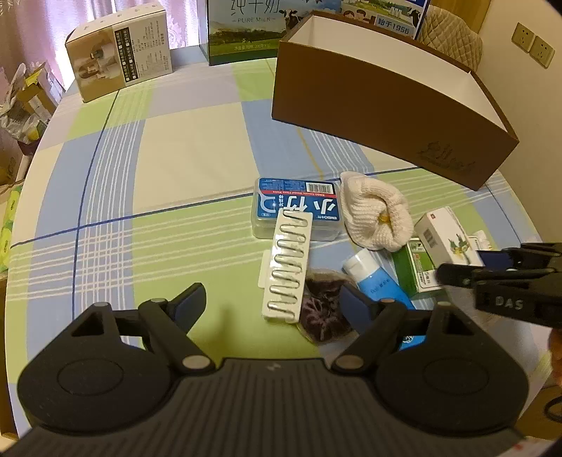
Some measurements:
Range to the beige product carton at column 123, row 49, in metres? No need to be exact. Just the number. 0.31
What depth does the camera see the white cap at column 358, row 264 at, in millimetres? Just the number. 215
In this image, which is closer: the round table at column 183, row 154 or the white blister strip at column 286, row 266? white blister strip
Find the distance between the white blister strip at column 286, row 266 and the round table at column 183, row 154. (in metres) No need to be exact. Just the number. 0.20
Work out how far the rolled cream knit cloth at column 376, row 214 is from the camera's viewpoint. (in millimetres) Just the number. 223
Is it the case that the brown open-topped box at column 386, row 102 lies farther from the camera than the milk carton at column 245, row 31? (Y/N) N.
